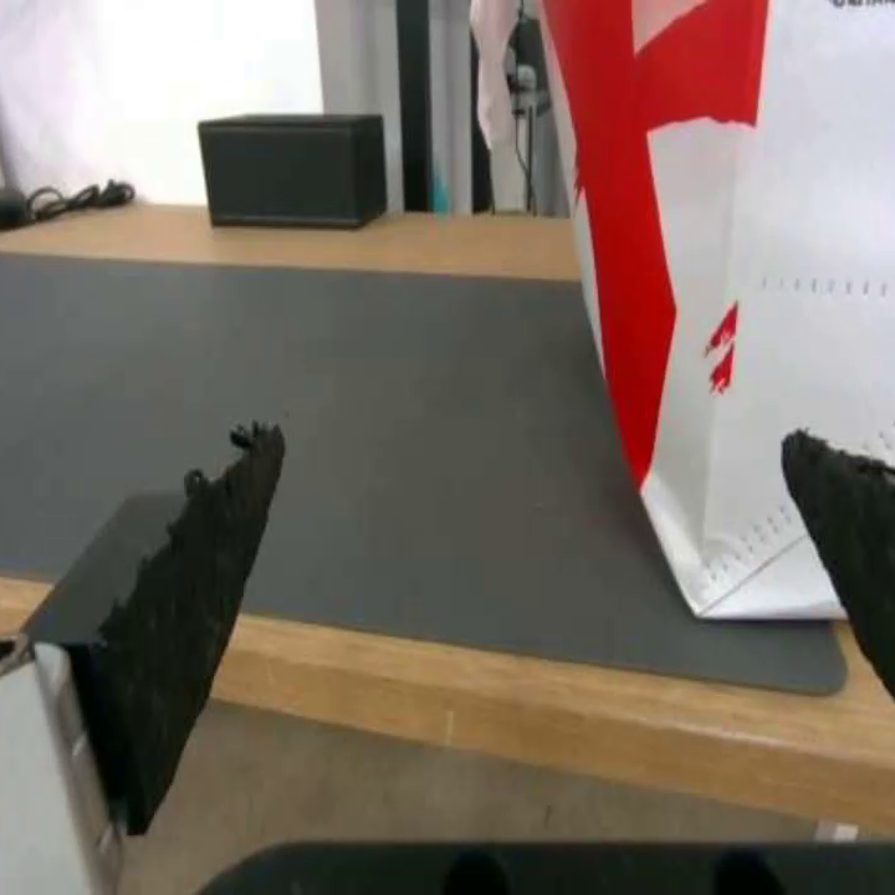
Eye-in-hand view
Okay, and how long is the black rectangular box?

8.8 inches

